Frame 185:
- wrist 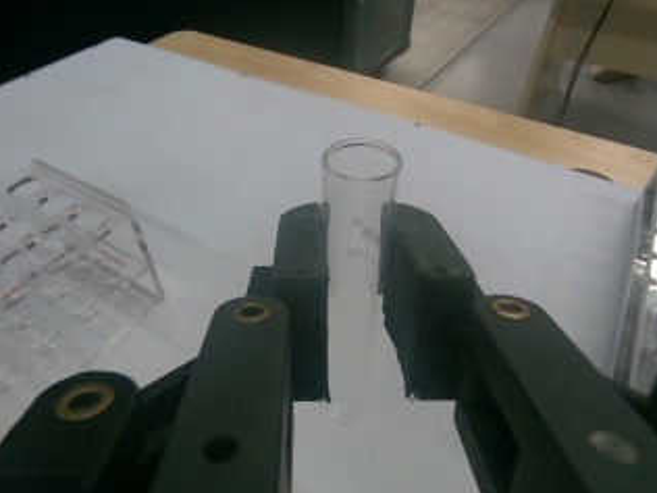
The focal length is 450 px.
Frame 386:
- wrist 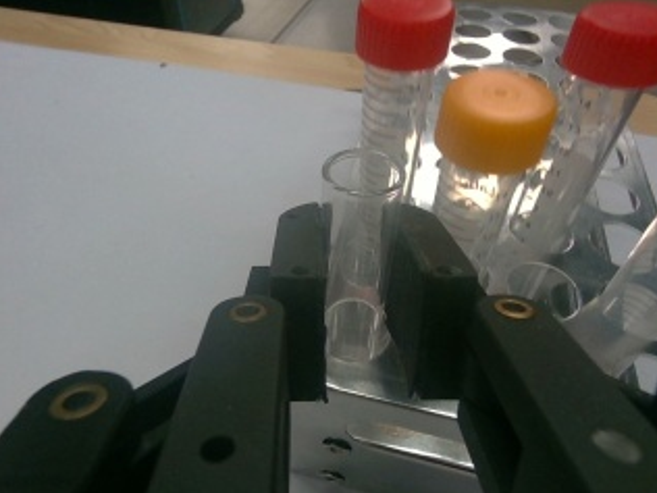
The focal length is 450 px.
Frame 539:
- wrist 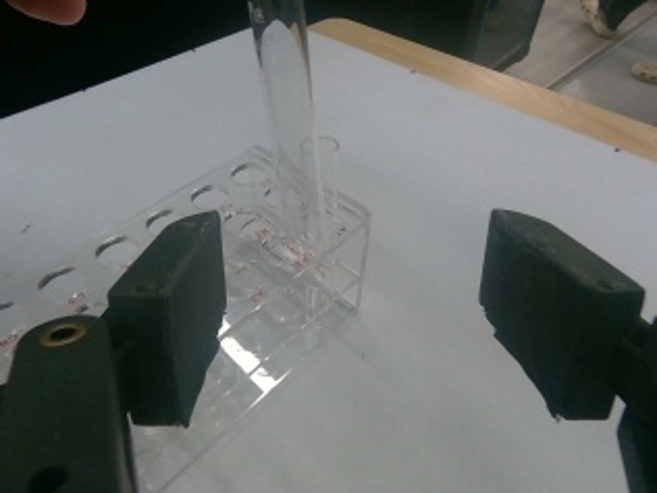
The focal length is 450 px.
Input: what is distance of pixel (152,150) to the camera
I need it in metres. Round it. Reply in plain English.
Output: The depth of pixel (152,150) is 0.35 m.
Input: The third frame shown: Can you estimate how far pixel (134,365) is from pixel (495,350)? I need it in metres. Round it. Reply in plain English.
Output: The distance from pixel (495,350) to pixel (134,365) is 0.21 m.
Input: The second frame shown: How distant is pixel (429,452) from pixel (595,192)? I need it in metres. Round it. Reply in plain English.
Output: A straight line from pixel (595,192) to pixel (429,452) would be 0.10 m long.
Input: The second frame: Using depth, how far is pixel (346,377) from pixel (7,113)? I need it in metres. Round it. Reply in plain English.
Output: The actual distance between pixel (346,377) and pixel (7,113) is close to 0.33 m.
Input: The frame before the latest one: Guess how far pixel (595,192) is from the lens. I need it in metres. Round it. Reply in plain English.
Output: Seen from the camera, pixel (595,192) lies at a depth of 0.15 m.
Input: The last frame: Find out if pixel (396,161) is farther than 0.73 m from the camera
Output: nope
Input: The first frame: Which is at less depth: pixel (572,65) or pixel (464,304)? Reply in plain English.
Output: Checking pixel (572,65) against pixel (464,304), the one with less depth is pixel (464,304).
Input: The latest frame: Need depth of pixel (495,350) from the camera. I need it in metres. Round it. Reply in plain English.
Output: The depth of pixel (495,350) is 0.24 m.
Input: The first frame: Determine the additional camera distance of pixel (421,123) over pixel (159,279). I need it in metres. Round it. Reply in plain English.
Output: Along the optical axis, pixel (421,123) is offset behind pixel (159,279) by 0.20 m.
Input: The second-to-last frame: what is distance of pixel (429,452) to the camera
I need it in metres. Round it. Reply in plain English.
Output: The photo places pixel (429,452) at a depth of 0.10 m.
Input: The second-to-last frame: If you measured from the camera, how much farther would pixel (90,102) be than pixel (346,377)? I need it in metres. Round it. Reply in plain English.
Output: The range offset of pixel (90,102) beyond pixel (346,377) is 0.22 m.
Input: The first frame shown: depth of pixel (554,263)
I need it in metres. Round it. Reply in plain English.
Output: The depth of pixel (554,263) is 0.30 m.
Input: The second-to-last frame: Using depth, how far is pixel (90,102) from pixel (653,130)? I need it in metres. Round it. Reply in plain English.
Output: The distance separating pixel (90,102) and pixel (653,130) is roughly 0.42 m.
